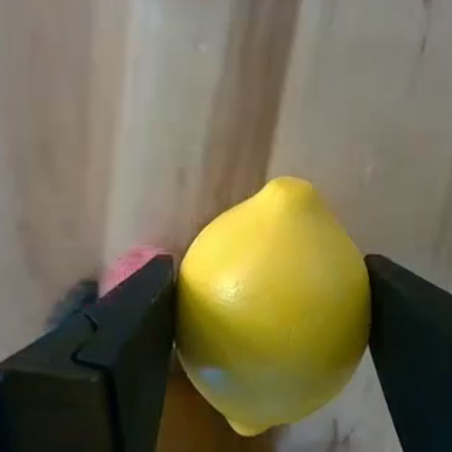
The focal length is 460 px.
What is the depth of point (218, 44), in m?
0.122
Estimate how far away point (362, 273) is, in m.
0.096
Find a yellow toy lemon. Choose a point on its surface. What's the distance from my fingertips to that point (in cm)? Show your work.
Where the fingertips would meet: at (278, 280), depth ~ 11.0 cm
Yellow toy lemon: at (275, 307), depth ~ 8.7 cm
Forward = object depth - fingertip depth = 8.7 - 11.0 = -2.3 cm
Right of the fingertips ~ -0.3 cm
Down from the fingertips ~ 0.1 cm
Distance = sqrt(forward**2 + right**2 + down**2) = sqrt((-2.3)**2 + (-0.3)**2 + 0.1**2) = 2.3 cm
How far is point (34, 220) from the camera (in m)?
0.141
